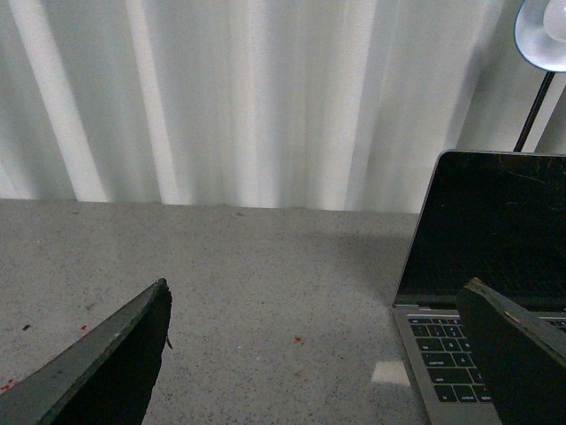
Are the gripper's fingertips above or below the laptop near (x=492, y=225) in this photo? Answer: The gripper's fingertips appear below the laptop near (x=492, y=225) in the photo.
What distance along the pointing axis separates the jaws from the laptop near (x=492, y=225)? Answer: 23.5 cm or so.
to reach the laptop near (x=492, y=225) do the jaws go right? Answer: Yep
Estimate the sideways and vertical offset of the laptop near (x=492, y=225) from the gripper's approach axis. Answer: Move the gripper 21.0 cm to the right and 12.0 cm down.
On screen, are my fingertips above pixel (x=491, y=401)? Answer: Yep.
